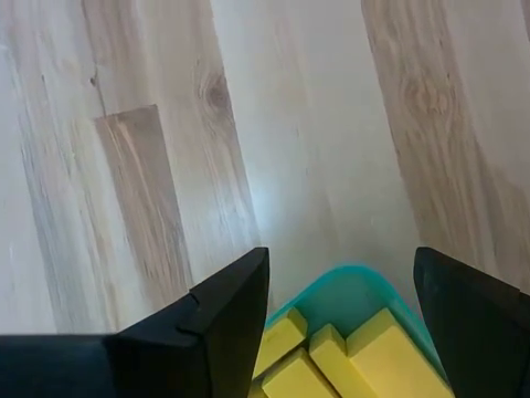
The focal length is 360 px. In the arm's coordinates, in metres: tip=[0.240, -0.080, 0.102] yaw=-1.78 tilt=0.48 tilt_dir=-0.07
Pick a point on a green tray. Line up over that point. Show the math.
Green tray: at (340, 290)
Going straight down, the gripper lands at: (341, 258)
Gap right in the picture ≈ 0.000 m
Gap up in the picture ≈ -0.018 m
Picture right, in the arm's axes = (cos(yaw), sin(yaw)) = (cos(-1.78), sin(-1.78)) = (-0.208, -0.978)
Picture up, in the arm's axes = (-sin(yaw), cos(yaw)) = (0.978, -0.208)
Move = gap right × picture right + gap up × picture up = 0.000 × (-0.208, -0.978) + (-0.018) × (0.978, -0.208) = (-0.018, 0.004) m
New position = tip + move = (0.240, -0.080) + (-0.018, 0.004) = (0.222, -0.076) m
Distance to move = √((-0.018)² + 0.004²) = 0.018 m
Lined up already (within 0.02 m)? 0.018 < 0.02, so yes
